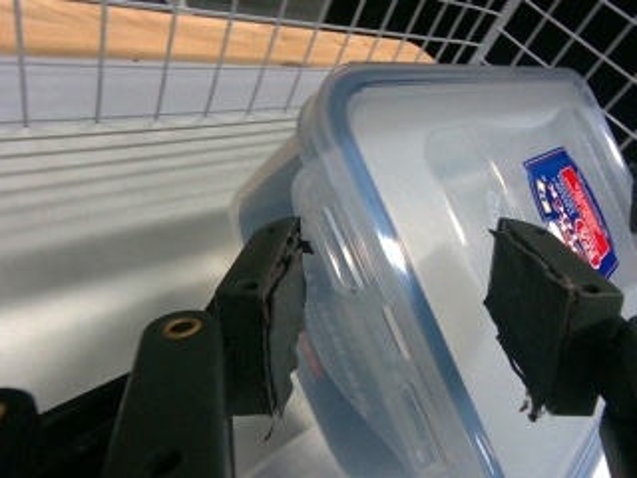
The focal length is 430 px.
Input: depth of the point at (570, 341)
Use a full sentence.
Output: The point at (570, 341) sits 7 centimeters from the camera.
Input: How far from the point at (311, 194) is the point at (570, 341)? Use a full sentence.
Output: As the crow flies, the point at (570, 341) to the point at (311, 194) is 6 centimeters.
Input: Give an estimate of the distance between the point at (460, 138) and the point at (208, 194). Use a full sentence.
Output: The real-world distance between the point at (460, 138) and the point at (208, 194) is approximately 11 centimeters.
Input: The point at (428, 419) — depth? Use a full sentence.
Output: The z-distance from the camera to the point at (428, 419) is 9 centimeters.
